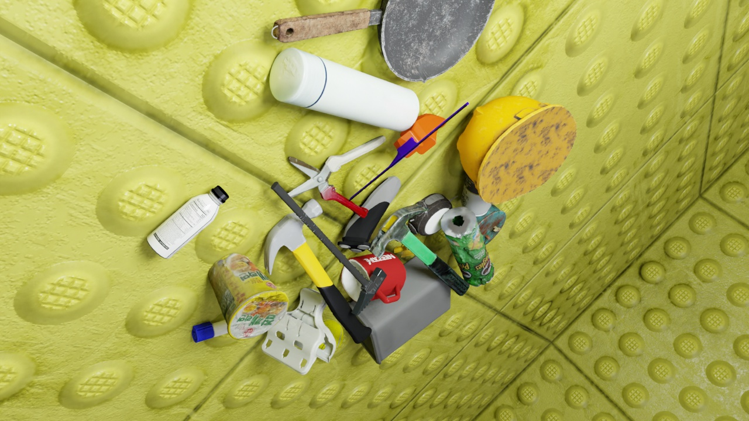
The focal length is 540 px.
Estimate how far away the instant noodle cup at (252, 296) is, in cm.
82.0
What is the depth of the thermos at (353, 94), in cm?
72.0
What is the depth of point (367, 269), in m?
1.010
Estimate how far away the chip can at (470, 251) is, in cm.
112.3
